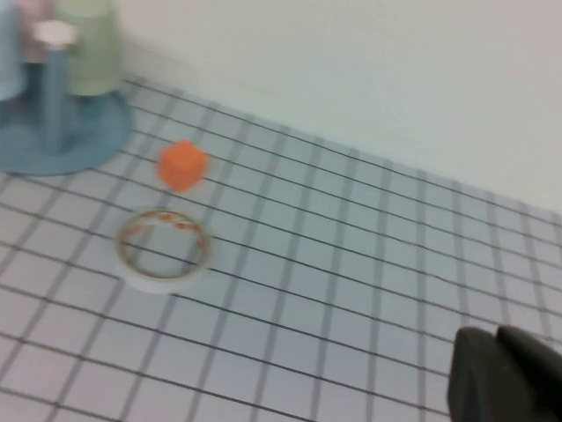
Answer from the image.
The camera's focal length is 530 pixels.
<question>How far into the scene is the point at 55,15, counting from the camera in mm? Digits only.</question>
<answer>497</answer>
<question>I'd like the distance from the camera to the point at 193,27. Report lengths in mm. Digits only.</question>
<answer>640</answer>
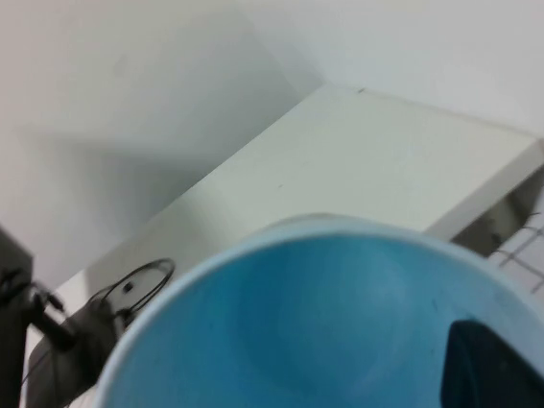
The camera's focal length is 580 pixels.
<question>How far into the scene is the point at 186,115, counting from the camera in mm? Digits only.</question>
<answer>1075</answer>
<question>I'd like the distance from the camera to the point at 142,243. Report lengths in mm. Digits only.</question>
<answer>1025</answer>
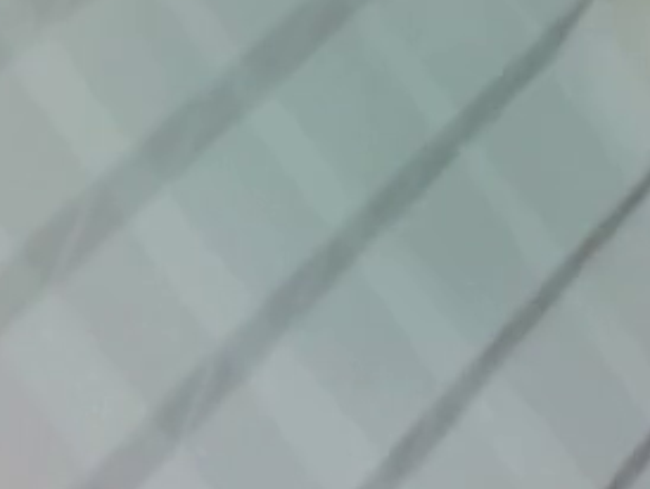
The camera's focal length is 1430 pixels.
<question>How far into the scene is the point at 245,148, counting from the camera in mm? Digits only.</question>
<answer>386</answer>
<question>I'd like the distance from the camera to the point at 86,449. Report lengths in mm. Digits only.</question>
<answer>354</answer>
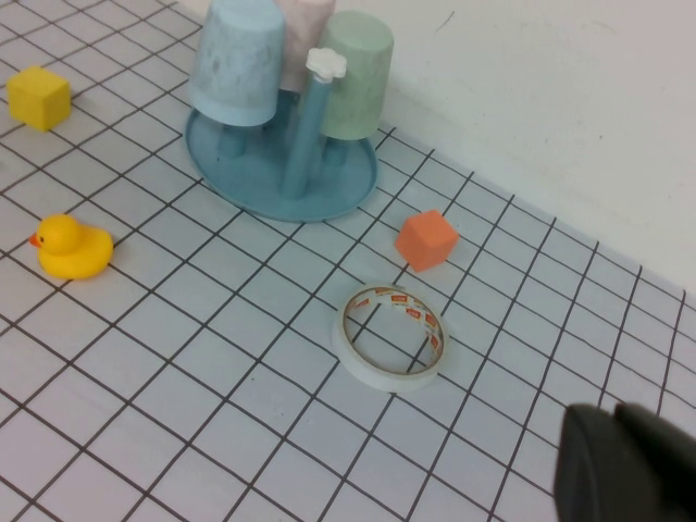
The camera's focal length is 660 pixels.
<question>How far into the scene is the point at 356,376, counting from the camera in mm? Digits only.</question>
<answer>499</answer>
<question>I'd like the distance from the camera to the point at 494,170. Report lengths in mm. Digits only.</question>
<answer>702</answer>
